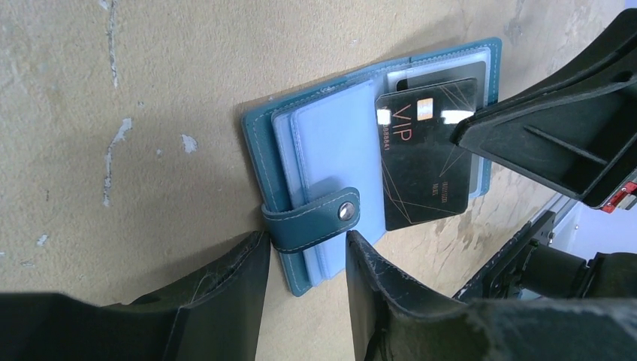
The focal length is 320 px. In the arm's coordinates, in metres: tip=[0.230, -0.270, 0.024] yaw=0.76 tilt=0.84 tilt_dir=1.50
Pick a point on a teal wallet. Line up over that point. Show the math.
Teal wallet: pixel (310, 131)
Spot straight below the gripper: (306, 238)
Offset right in the image ≈ 0.007 m
Offset up in the image ≈ 0.048 m
Image right, in the arm's axes = (cos(yaw), sin(yaw)) = (cos(0.76), sin(0.76)) = (0.725, 0.689)
Image up, in the arm's axes = (-sin(yaw), cos(yaw)) = (-0.689, 0.725)
Move = offset right × image right + offset up × image up = 0.007 × (0.725, 0.689) + 0.048 × (-0.689, 0.725) = (-0.028, 0.040) m
Target = tip + move = (0.230, -0.270) + (-0.028, 0.040) = (0.202, -0.230) m
Distance to move = √((-0.028)² + 0.040²) = 0.049 m
Lined up before moving (within 0.02 m)? 0.049 ≥ 0.02, so no
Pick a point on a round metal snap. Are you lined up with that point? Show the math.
Round metal snap: pixel (345, 210)
Spot straight below the gripper: (306, 238)
Offset right in the image ≈ 0.021 m
Offset up in the image ≈ 0.010 m
Image right, in the arm's axes = (cos(yaw), sin(yaw)) = (cos(0.76), sin(0.76)) = (0.725, 0.689)
Image up, in the arm's axes = (-sin(yaw), cos(yaw)) = (-0.689, 0.725)
Move = offset right × image right + offset up × image up = 0.021 × (0.725, 0.689) + 0.010 × (-0.689, 0.725) = (0.008, 0.022) m
Target = tip + move = (0.230, -0.270) + (0.008, 0.022) = (0.238, -0.248) m
Distance to move = √(0.008² + 0.022²) = 0.023 m
Lined up (within 0.02 m)? 0.023 ≥ 0.02, so no
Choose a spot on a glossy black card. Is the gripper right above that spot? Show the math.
Glossy black card: pixel (418, 113)
Spot straight below the gripper: (306, 238)
Offset right in the image ≈ 0.071 m
Offset up in the image ≈ 0.053 m
Image right, in the arm's axes = (cos(yaw), sin(yaw)) = (cos(0.76), sin(0.76)) = (0.725, 0.689)
Image up, in the arm's axes = (-sin(yaw), cos(yaw)) = (-0.689, 0.725)
Move = offset right × image right + offset up × image up = 0.071 × (0.725, 0.689) + 0.053 × (-0.689, 0.725) = (0.015, 0.087) m
Target = tip + move = (0.230, -0.270) + (0.015, 0.087) = (0.245, -0.183) m
Distance to move = √(0.015² + 0.087²) = 0.088 m
Lined up (within 0.02 m)? 0.088 ≥ 0.02, so no
